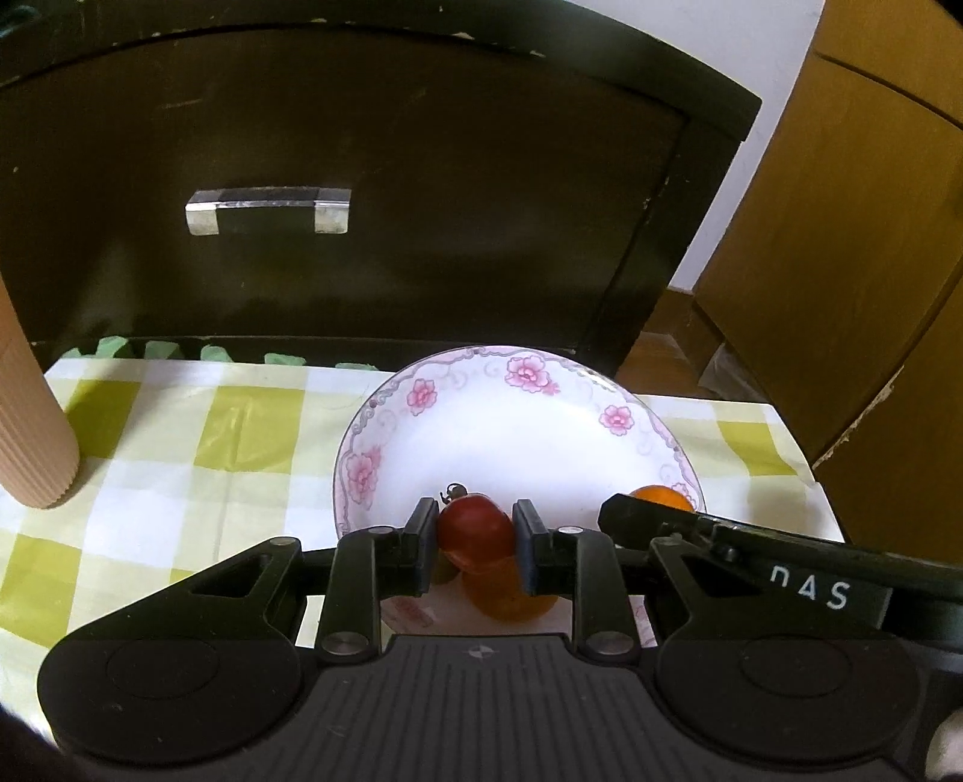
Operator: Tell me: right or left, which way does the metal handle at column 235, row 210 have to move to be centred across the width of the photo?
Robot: right
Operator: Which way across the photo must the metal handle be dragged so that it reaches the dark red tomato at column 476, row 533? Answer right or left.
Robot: right
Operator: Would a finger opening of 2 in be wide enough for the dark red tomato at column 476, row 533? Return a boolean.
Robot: true
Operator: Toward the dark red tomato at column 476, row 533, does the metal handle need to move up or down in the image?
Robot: down
